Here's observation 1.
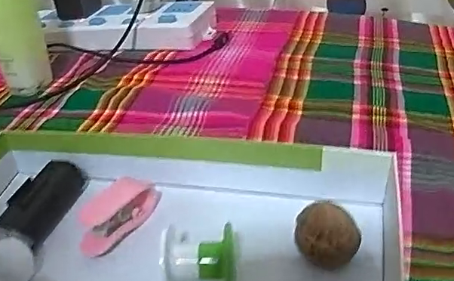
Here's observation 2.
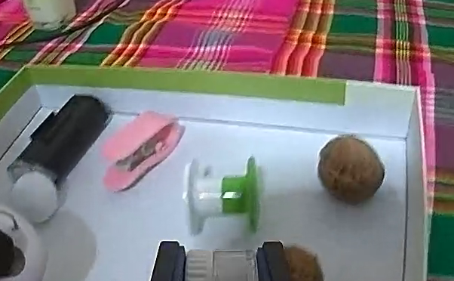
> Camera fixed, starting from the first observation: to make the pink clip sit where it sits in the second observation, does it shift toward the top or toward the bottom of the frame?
Toward the top
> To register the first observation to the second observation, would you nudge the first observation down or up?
Up
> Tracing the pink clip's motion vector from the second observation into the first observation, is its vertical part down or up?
Down
